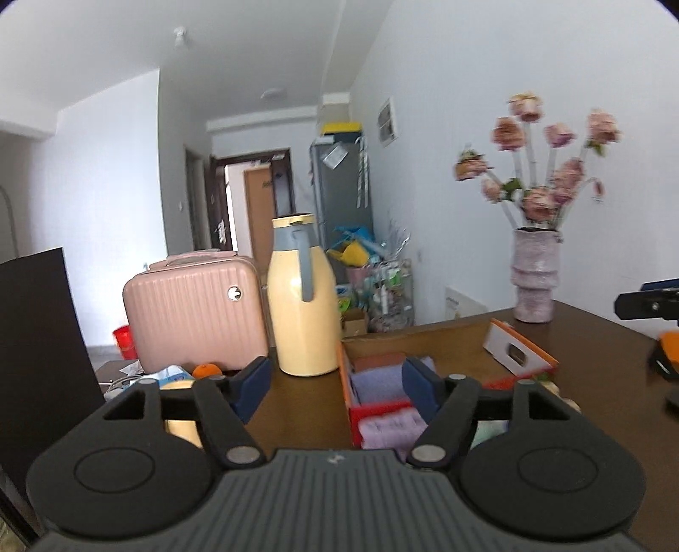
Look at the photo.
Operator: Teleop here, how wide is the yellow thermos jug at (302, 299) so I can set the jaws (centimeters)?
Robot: 12.9cm
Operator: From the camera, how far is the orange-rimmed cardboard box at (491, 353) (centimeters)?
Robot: 58.6cm
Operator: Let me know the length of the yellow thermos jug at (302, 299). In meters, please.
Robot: 0.305m
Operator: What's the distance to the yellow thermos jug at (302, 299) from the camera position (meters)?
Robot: 0.563m
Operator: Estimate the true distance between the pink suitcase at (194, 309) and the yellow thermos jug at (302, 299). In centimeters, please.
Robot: 22.4cm
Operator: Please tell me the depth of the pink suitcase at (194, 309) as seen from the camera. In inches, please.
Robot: 23.0in
